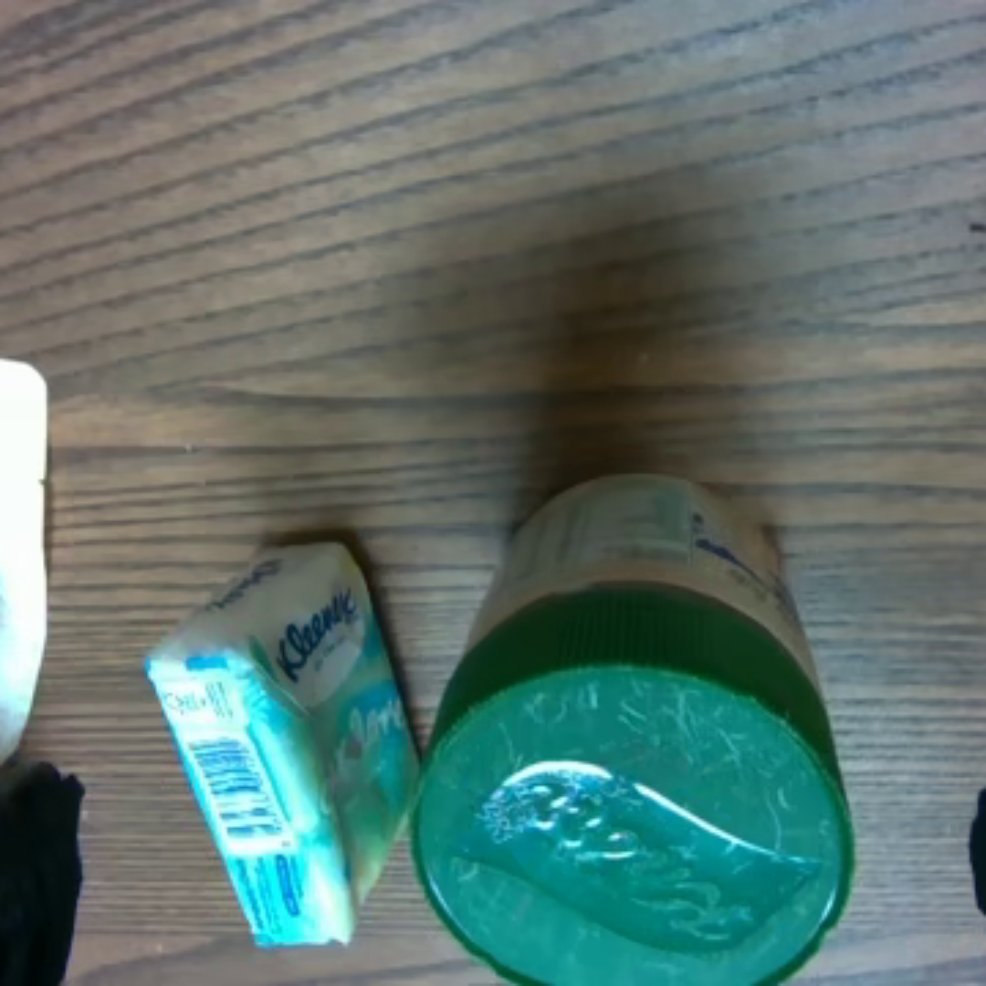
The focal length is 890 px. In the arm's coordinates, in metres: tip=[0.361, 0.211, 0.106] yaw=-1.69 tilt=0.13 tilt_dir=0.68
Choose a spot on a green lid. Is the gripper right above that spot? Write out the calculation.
Green lid: at (634, 781)
Going straight down, the gripper lands at: (567, 668)
Gap right in the image ~ 0.010 m
Gap up in the image ~ -0.016 m
Image right, in the arm's axes = (cos(yaw), sin(yaw)) = (cos(-1.69), sin(-1.69)) = (-0.119, -0.993)
Image up, in the arm's axes = (-sin(yaw), cos(yaw)) = (0.993, -0.119)
Move = gap right * image right + gap up * image up = 0.010 * (-0.119, -0.993) + (-0.016) * (0.993, -0.119) = (-0.017, -0.008) m
New position = tip + move = (0.361, 0.211) + (-0.017, -0.008) = (0.344, 0.203) m
Length of the move = sqrt((-0.017)**2 + (-0.008)**2) = 0.019 m
Lined up (within 0.02 m)? 0.019 < 0.02, so yes
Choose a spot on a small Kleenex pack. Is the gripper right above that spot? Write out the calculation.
Small Kleenex pack: at (277, 735)
Going straight down, the gripper lands at: (567, 668)
Gap right in the image ~ -0.057 m
Gap up in the image ~ -0.037 m
Image right, in the arm's axes = (cos(yaw), sin(yaw)) = (cos(-1.69), sin(-1.69)) = (-0.119, -0.993)
Image up, in the arm's axes = (-sin(yaw), cos(yaw)) = (0.993, -0.119)
Move = gap right * image right + gap up * image up = -0.057 * (-0.119, -0.993) + (-0.037) * (0.993, -0.119) = (-0.030, 0.061) m
New position = tip + move = (0.361, 0.211) + (-0.030, 0.061) = (0.331, 0.272) m
Length of the move = sqrt((-0.030)**2 + 0.061**2) = 0.068 m
Lined up (within 0.02 m)? 0.068 >= 0.02, so no
